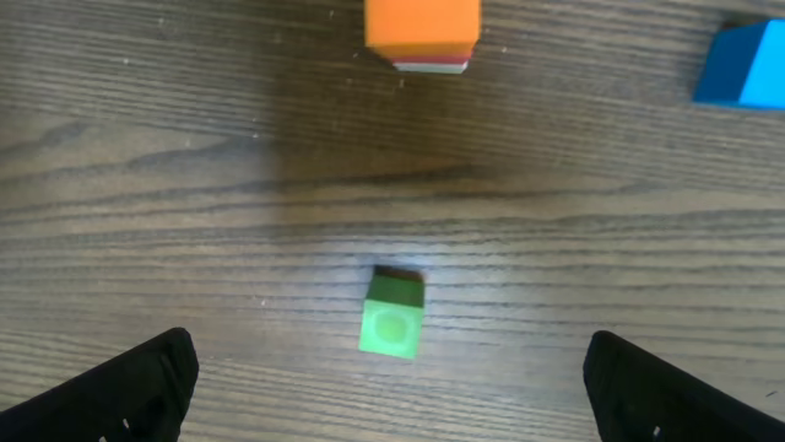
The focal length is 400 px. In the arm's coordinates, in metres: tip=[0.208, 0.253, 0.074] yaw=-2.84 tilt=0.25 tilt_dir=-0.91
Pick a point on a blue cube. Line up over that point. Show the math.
Blue cube: at (742, 64)
Spot straight below the gripper: (412, 239)
Offset right in the image ~ 0.112 m
Offset up in the image ~ 0.075 m
Image right, in the arm's axes = (cos(yaw), sin(yaw)) = (cos(-2.84), sin(-2.84)) = (-0.955, -0.297)
Image up, in the arm's axes = (-sin(yaw), cos(yaw)) = (0.297, -0.955)
Move = offset right * image right + offset up * image up = 0.112 * (-0.955, -0.297) + 0.075 * (0.297, -0.955) = (-0.085, -0.105) m
Goal = tip + move = (0.208, 0.253) + (-0.085, -0.105) = (0.123, 0.148) m
Length of the move = sqrt((-0.085)**2 + (-0.105)**2) = 0.135 m
Lined up before the move (within 0.02 m)? 0.135 >= 0.02, so no
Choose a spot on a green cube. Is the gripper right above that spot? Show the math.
Green cube: at (393, 318)
Spot straight below the gripper: (412, 239)
Offset right in the image ~ -0.005 m
Offset up in the image ~ -0.028 m
Image right, in the arm's axes = (cos(yaw), sin(yaw)) = (cos(-2.84), sin(-2.84)) = (-0.955, -0.297)
Image up, in the arm's axes = (-sin(yaw), cos(yaw)) = (0.297, -0.955)
Move = offset right * image right + offset up * image up = -0.005 * (-0.955, -0.297) + (-0.028) * (0.297, -0.955) = (-0.004, 0.028) m
Goal = tip + move = (0.208, 0.253) + (-0.004, 0.028) = (0.204, 0.281) m
Length of the move = sqrt((-0.004)**2 + 0.028**2) = 0.028 m
Lined up (within 0.02 m)? 0.028 >= 0.02, so no
